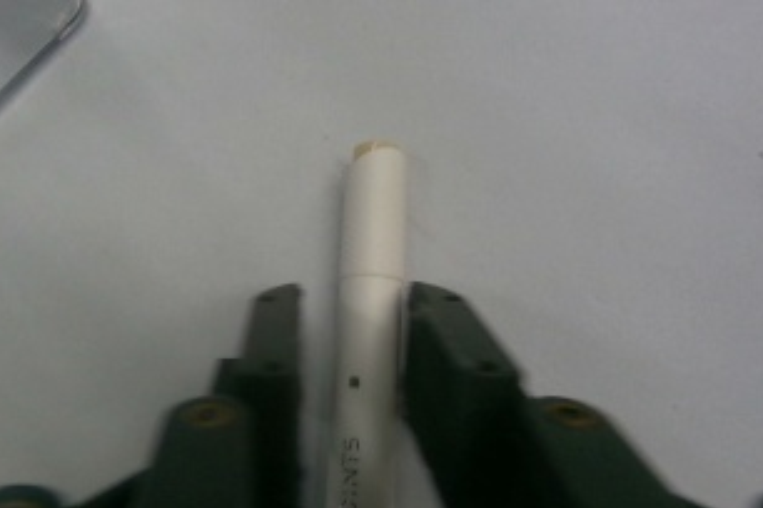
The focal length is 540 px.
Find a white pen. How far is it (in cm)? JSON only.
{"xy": [372, 287], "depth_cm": 10.2}
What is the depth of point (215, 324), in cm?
11.3
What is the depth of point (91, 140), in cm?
12.1
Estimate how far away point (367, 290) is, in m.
0.10
